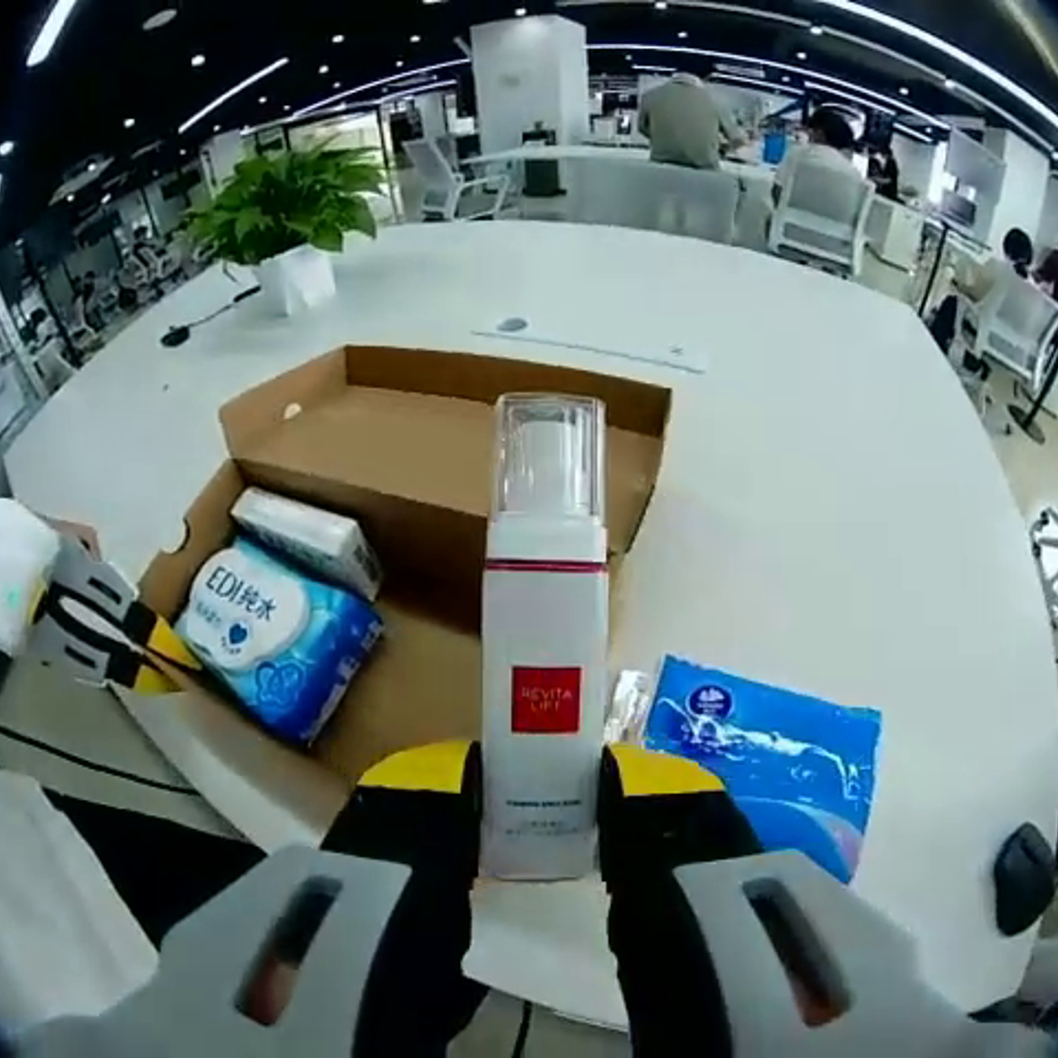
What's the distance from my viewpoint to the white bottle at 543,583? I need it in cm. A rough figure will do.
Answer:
10 cm
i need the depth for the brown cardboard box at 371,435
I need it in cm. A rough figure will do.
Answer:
32 cm
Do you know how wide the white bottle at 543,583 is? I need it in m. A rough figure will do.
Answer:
0.03 m
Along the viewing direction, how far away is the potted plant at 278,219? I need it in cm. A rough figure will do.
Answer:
54 cm
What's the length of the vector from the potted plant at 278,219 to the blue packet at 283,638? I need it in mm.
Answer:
698 mm
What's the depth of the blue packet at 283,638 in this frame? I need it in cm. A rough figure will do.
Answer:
24 cm
